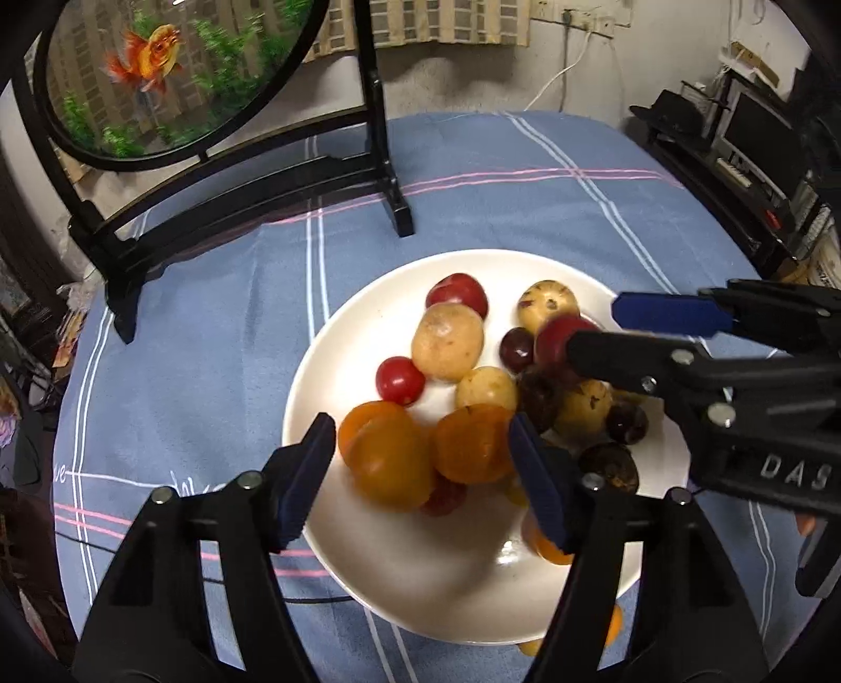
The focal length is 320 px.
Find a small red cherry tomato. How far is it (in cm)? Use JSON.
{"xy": [401, 382], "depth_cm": 18.4}
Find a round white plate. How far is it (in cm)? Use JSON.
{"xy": [460, 577], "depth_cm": 14.2}
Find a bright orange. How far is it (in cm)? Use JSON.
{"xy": [471, 440], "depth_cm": 13.3}
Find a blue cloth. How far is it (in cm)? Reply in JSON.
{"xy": [182, 406], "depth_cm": 20.6}
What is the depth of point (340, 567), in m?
0.129
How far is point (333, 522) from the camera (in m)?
0.151
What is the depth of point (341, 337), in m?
0.206
